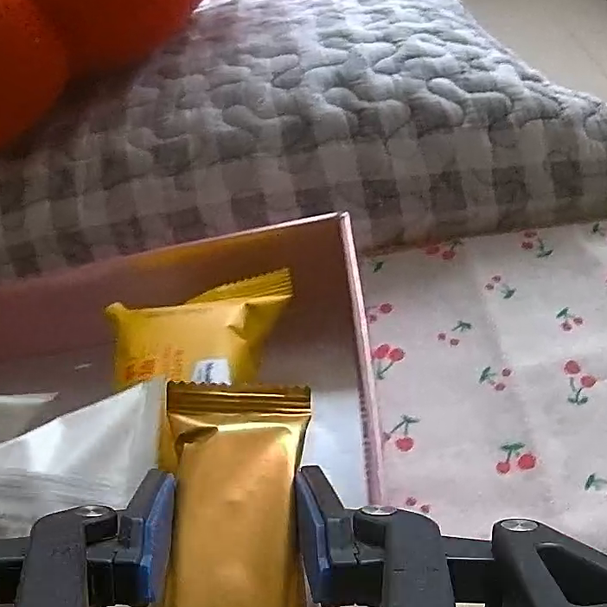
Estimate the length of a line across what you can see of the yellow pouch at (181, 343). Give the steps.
True size: about 5.9 cm
Opposite edges: (114, 357), (275, 324)
Size in pixels = sqrt((275 - 114)^2 + (357 - 324)^2) = 164 px
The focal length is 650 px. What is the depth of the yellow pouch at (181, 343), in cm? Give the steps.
Depth = focal length * true size / size in pixels = 650 * 5.9 / 164 = 23.4 cm
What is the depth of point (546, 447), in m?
0.200
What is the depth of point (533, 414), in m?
0.210
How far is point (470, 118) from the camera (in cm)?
27.3
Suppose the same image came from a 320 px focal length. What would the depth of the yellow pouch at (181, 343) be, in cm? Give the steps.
Depth = focal length * true size / size in pixels = 320 * 5.9 / 164 = 11.5 cm
